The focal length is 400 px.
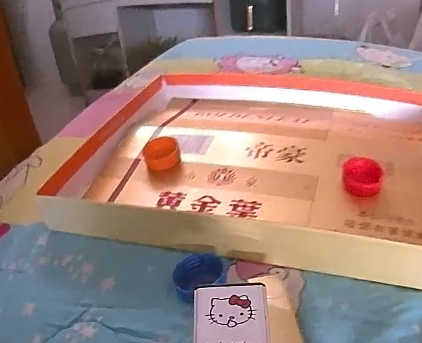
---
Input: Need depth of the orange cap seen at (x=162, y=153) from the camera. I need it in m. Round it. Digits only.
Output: 0.32
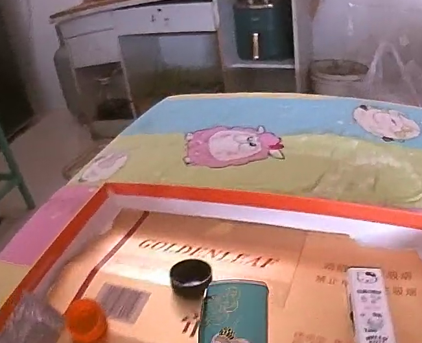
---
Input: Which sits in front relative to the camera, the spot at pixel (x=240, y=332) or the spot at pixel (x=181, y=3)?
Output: spot at pixel (x=240, y=332)
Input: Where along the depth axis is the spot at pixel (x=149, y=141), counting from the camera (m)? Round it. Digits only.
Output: 0.52
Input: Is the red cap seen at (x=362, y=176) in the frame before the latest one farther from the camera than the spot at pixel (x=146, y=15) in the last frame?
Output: no
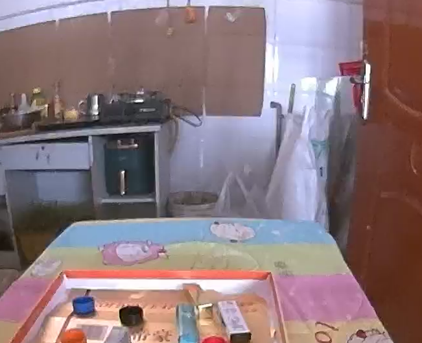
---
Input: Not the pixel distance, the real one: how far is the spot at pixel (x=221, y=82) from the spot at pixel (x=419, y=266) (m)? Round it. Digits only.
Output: 1.73
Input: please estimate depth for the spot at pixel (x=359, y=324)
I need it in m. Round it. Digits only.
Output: 0.45
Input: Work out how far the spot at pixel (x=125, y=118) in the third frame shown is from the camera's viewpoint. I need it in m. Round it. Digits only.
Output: 1.86
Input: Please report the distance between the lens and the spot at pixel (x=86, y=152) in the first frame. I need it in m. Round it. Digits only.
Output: 0.33
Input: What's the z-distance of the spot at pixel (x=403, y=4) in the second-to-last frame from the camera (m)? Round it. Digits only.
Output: 1.70
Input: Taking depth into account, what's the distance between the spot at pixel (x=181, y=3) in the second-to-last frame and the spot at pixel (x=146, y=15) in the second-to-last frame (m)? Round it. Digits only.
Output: 0.17
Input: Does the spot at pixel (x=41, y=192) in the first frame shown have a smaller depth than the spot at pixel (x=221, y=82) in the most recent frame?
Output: yes
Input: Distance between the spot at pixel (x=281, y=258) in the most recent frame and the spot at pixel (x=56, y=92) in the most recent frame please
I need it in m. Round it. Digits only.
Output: 2.10
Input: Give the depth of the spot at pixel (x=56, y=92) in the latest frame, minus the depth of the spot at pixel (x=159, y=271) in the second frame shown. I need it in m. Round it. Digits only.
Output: 2.04
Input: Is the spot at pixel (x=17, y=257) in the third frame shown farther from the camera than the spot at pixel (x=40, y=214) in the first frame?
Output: yes
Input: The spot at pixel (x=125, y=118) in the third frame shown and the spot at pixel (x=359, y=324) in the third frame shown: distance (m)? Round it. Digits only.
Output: 1.59
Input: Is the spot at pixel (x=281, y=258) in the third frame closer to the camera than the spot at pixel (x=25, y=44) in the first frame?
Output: yes
